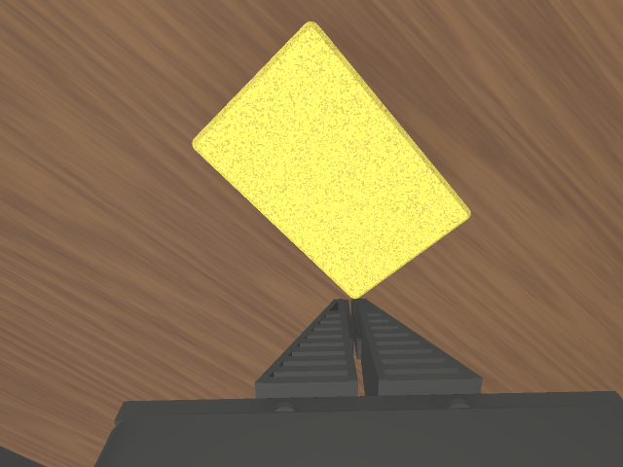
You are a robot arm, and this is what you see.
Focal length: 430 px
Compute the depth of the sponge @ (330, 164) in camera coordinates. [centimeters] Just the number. 17.0
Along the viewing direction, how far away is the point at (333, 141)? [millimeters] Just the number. 166
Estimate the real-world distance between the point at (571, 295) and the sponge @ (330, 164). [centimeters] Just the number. 16.5
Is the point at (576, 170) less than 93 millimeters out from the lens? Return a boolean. false
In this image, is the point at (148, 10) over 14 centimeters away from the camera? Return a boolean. true
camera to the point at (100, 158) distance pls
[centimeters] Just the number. 20.4
